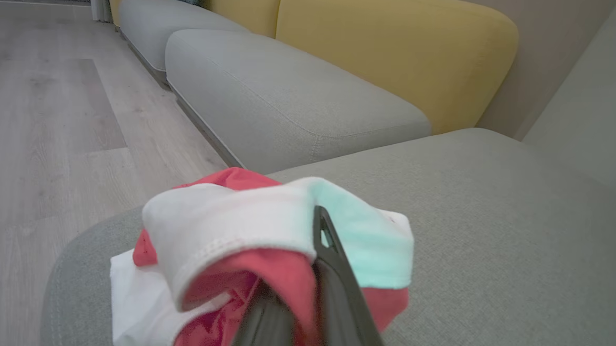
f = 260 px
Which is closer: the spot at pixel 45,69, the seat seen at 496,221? seat seen at 496,221
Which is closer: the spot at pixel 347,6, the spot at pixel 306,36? spot at pixel 347,6
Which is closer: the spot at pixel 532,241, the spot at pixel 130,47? spot at pixel 532,241
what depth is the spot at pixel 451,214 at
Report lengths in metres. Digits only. 0.373
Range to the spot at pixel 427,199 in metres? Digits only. 0.398
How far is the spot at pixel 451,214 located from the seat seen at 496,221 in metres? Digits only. 0.070
